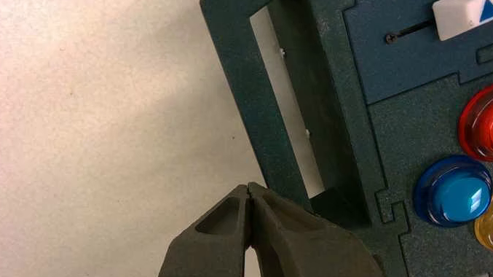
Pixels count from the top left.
Before the grasp: does the blue button at [455, 190] fit within a 4 centimeters grip aperture? True or false? -> True.
Depth to the blue button at [455, 190], please. [centimeters] Number only. -> 12.7
